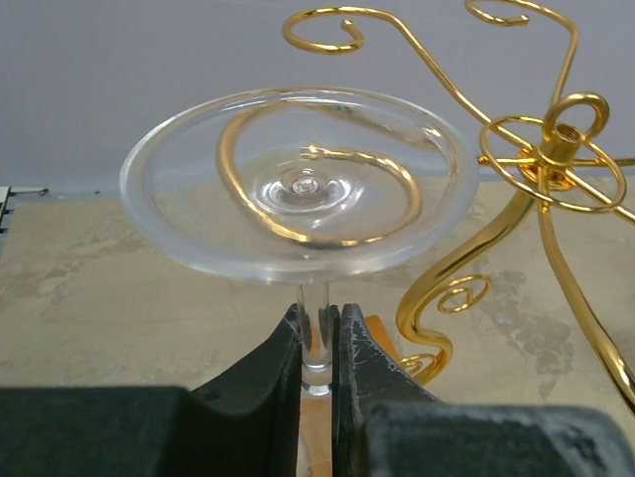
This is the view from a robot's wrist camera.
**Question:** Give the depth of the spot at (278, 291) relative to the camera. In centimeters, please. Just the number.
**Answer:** 48.3

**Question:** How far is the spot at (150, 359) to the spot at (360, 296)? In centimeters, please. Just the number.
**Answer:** 22.7

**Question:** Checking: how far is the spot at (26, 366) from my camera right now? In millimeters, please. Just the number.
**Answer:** 396

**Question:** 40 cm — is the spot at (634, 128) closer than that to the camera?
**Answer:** Nope.

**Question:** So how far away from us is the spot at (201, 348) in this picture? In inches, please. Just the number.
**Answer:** 16.8

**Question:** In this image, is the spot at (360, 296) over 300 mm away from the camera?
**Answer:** Yep.

